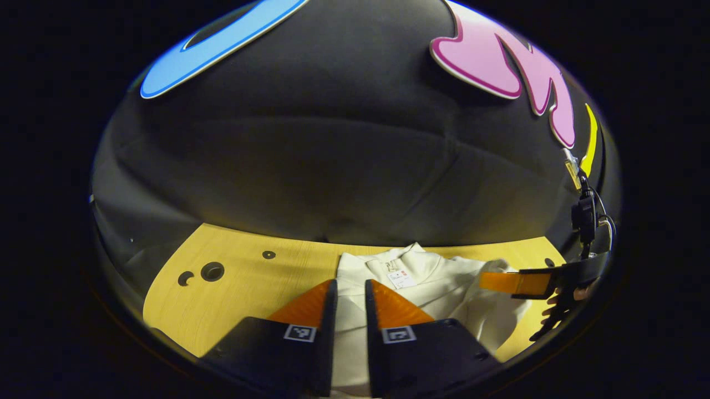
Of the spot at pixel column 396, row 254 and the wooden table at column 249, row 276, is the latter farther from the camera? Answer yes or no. no
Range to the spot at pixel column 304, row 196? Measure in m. The spot at pixel column 304, row 196 sits about 0.216 m away.
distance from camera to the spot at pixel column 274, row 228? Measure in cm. The spot at pixel column 274, row 228 sits about 28.3 cm away.
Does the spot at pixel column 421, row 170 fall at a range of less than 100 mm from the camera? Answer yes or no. no
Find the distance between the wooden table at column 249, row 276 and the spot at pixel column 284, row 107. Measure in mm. ~299 mm
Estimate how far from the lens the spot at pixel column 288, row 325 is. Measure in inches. Depth: 2.5 in.
